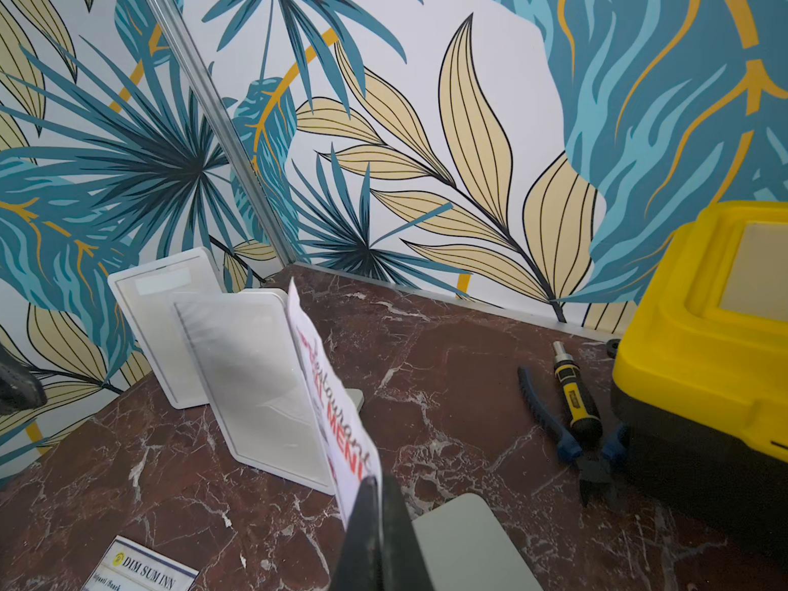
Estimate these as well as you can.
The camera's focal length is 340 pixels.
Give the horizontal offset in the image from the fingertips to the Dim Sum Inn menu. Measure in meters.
Left by 0.251 m.
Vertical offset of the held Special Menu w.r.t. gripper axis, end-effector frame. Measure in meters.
Up by 0.008 m.
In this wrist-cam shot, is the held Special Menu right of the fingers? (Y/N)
N.
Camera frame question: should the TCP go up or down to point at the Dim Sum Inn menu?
Down.
